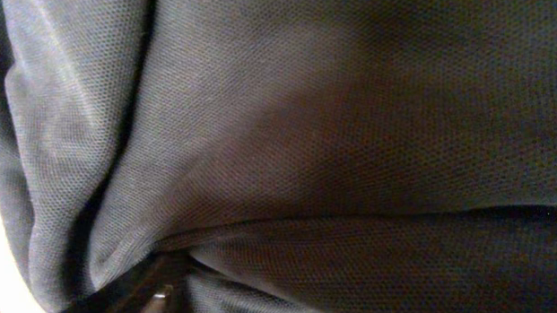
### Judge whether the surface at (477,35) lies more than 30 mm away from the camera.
yes

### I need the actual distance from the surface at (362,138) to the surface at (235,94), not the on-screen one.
~38 mm

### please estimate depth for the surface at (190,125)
~85 mm

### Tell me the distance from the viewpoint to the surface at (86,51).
~80 mm

